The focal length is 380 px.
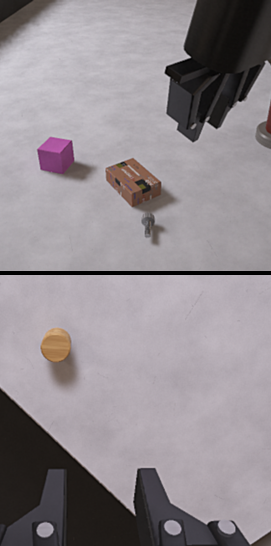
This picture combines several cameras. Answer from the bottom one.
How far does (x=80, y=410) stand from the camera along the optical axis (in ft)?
1.216

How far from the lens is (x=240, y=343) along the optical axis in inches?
14.46

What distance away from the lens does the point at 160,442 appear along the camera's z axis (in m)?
0.396

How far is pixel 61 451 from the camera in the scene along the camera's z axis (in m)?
1.166

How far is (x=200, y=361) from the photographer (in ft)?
1.209

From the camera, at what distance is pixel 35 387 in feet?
1.163

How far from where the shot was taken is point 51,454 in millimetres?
1165

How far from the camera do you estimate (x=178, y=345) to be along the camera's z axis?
0.359 m

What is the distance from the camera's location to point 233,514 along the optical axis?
44.3cm
